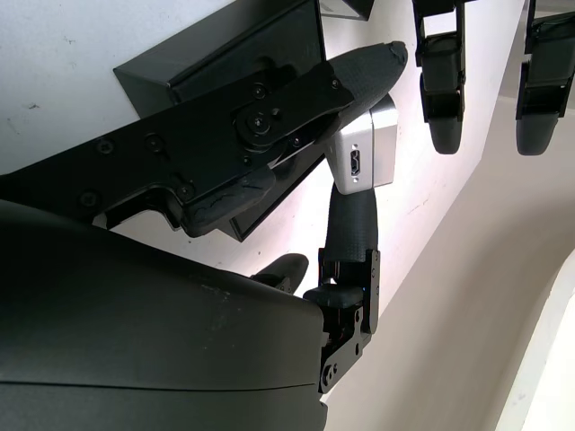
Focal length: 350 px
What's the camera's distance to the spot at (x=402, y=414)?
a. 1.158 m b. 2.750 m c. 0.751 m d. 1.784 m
c.
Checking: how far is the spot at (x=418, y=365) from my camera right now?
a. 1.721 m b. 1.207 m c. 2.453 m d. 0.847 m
d.
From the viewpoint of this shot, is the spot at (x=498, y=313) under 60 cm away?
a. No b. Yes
a.
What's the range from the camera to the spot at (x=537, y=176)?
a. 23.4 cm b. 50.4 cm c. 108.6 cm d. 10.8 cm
c.
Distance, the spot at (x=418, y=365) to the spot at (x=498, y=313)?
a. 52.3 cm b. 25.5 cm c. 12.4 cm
b.
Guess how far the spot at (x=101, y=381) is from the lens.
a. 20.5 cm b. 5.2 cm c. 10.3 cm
b.
